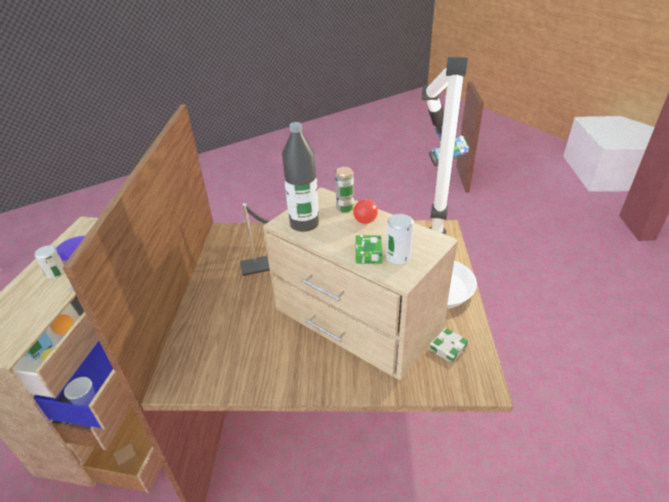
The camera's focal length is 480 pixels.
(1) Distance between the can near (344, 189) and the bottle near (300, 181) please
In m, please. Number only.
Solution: 0.17
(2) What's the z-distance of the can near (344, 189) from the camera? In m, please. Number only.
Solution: 1.41
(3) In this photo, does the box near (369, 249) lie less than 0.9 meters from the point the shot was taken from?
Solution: No.
